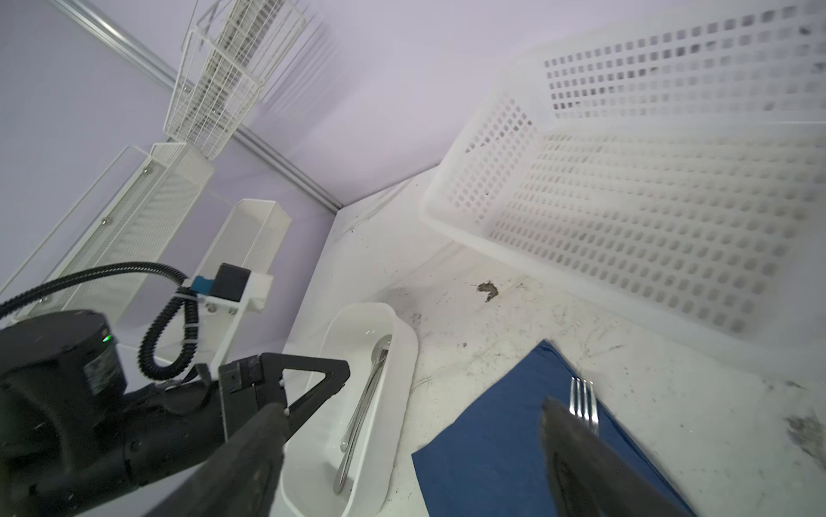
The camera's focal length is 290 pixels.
To point right at the white perforated basket near (632, 173), I need to shift 9.9 inches to the right and 0.6 inches up.
To point right at the navy-blue paper napkin near (480, 467), I need to shift 2.9 inches to the right and 8.8 inches down.
Distance from the fingertips to the fork near (583, 397): 9.5 inches.
